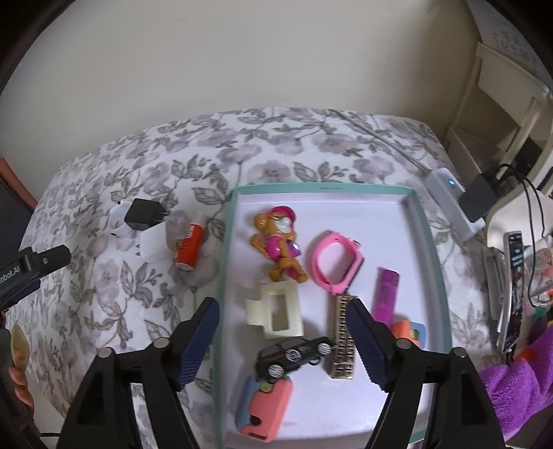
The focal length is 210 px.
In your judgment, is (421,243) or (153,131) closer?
(421,243)

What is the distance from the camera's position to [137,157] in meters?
0.356

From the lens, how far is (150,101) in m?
0.362

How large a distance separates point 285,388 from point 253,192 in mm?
214

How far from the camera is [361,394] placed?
0.158 m

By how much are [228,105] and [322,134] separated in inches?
9.24

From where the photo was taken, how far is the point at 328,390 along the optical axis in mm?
164

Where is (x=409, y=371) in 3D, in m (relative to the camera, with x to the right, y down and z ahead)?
(0.043, 0.043, 0.052)

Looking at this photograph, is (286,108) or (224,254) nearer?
(224,254)

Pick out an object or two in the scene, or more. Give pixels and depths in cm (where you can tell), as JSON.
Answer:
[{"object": "black adapter", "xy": [479, 197]}, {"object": "teal-rimmed white tray", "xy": [226, 276], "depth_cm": 20.7}, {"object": "bottle", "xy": [189, 250], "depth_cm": 22.4}]

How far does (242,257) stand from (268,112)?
319mm

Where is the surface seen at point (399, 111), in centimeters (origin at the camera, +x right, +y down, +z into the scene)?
(27.5, -30.7, 36.8)

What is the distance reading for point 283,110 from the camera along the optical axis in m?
0.374

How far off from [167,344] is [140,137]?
0.547 m

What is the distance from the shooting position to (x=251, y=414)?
0.466ft

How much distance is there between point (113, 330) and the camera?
0.199 m

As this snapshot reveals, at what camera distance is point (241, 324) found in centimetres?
20.1

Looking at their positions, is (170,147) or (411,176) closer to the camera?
(411,176)
